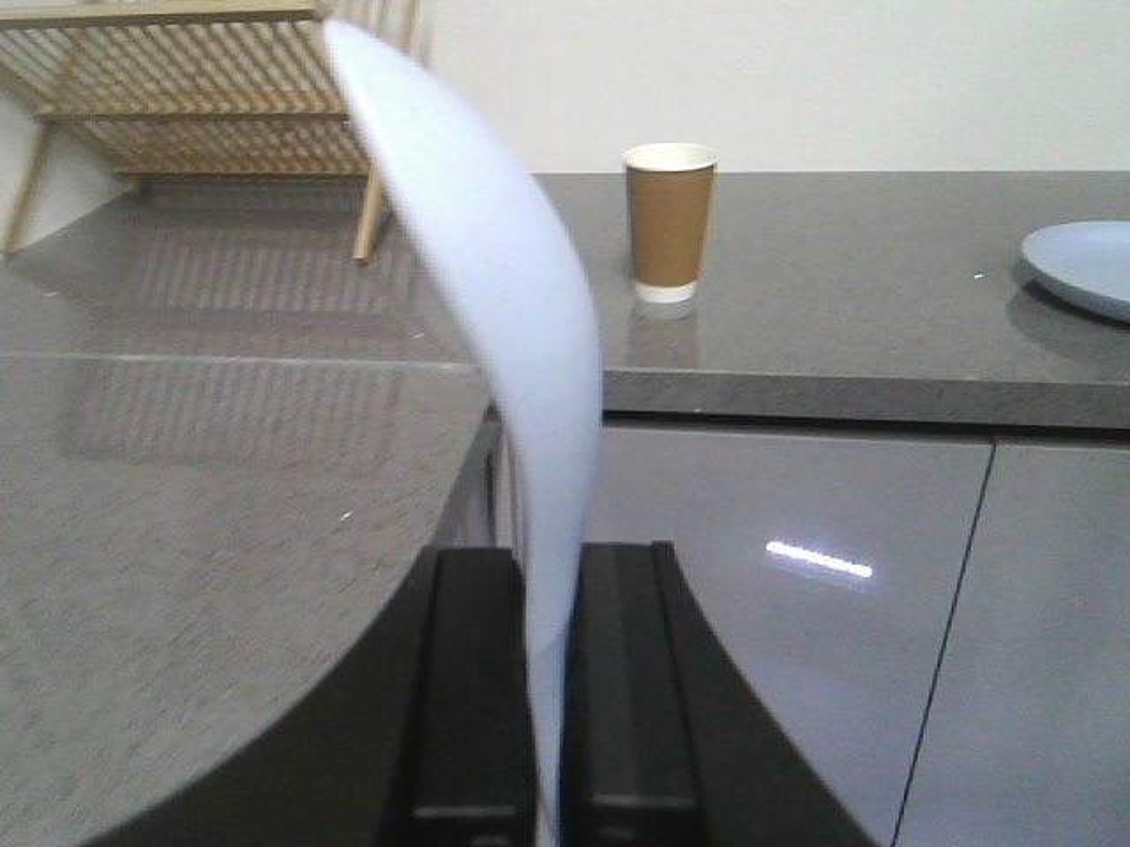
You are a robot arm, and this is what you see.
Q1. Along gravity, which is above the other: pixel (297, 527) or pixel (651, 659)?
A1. pixel (651, 659)

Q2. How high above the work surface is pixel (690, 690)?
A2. 27.3 cm

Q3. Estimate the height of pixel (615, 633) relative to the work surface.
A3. 27.1 cm

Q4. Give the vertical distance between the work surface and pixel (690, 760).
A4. 27.5 cm

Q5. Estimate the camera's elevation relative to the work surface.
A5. 34.2 cm

